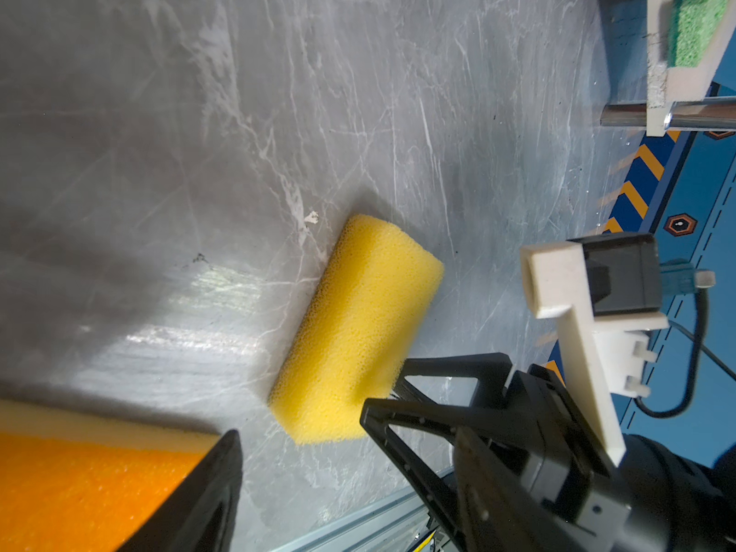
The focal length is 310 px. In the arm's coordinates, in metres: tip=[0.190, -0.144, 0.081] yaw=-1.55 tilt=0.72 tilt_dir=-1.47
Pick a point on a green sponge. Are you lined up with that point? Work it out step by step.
Green sponge: pixel (696, 16)
Where the gripper would land if lowered straight down: (242, 339)
Gap right in the picture ≈ 0.327 m
Gap up in the picture ≈ 0.152 m
Picture right, in the arm's axes = (cos(yaw), sin(yaw)) = (cos(-1.55), sin(-1.55)) = (0.021, -1.000)
Picture up, in the arm's axes = (-sin(yaw), cos(yaw)) = (1.000, 0.021)
Move = gap right × picture right + gap up × picture up = 0.327 × (0.021, -1.000) + 0.152 × (1.000, 0.021) = (0.159, -0.324) m
New position = tip + move = (0.190, -0.144) + (0.159, -0.324) = (0.349, -0.468) m
Distance to move = √(0.159² + (-0.324)²) = 0.361 m
Lined up (within 0.02 m)? 0.361 ≥ 0.02, so no
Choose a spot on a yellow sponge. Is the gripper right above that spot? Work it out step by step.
Yellow sponge: pixel (380, 282)
Where the gripper would land if lowered straight down: (242, 339)
Gap right in the picture ≈ 0.063 m
Gap up in the picture ≈ 0.016 m
Picture right, in the arm's axes = (cos(yaw), sin(yaw)) = (cos(-1.55), sin(-1.55)) = (0.021, -1.000)
Picture up, in the arm's axes = (-sin(yaw), cos(yaw)) = (1.000, 0.021)
Move = gap right × picture right + gap up × picture up = 0.063 × (0.021, -1.000) + 0.016 × (1.000, 0.021) = (0.017, -0.063) m
New position = tip + move = (0.190, -0.144) + (0.017, -0.063) = (0.207, -0.207) m
Distance to move = √(0.017² + (-0.063)²) = 0.065 m
Lined up (within 0.02 m)? 0.065 ≥ 0.02, so no
